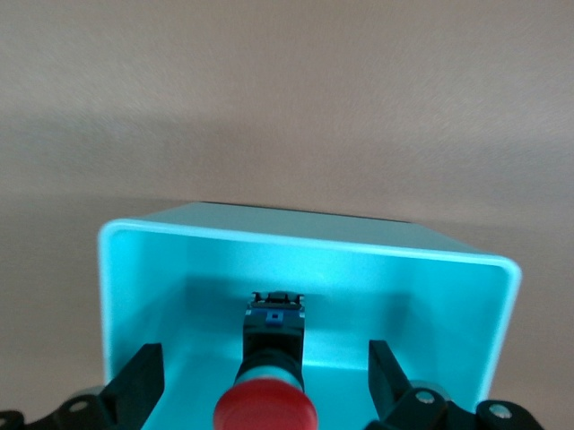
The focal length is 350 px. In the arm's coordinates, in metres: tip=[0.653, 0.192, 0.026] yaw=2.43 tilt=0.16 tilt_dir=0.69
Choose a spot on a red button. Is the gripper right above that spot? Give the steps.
Red button: pixel (266, 408)
Spot straight below the gripper: (273, 312)
Gap right in the image ≈ 0.004 m
Gap up in the image ≈ 0.007 m, ignoring height (the point only appears below the landing spot because of the viewpoint)
Image right, in the arm's axes = (cos(yaw), sin(yaw)) = (cos(2.43), sin(2.43)) = (-0.757, 0.653)
Image up, in the arm's axes = (-sin(yaw), cos(yaw)) = (-0.653, -0.757)
Move = gap right × image right + gap up × image up = 0.004 × (-0.757, 0.653) + 0.007 × (-0.653, -0.757) = (-0.008, -0.003) m
Target = tip + move = (0.653, 0.192) + (-0.008, -0.003) = (0.645, 0.189) m
Length of the move = √((-0.008)² + (-0.003)²) = 0.009 m
Lined up (within 0.02 m)? 0.009 < 0.02, so yes
